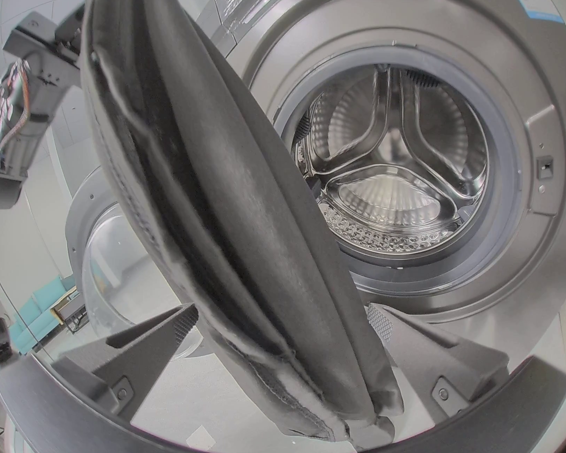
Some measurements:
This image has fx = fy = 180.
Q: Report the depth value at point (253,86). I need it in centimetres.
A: Around 20.5 centimetres
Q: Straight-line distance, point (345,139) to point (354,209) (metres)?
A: Around 0.214 metres
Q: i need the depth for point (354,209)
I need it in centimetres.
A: Around 54.3 centimetres
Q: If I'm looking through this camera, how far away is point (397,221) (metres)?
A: Around 0.472 metres
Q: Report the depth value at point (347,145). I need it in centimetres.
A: Around 45.0 centimetres
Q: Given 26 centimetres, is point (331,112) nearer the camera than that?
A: No
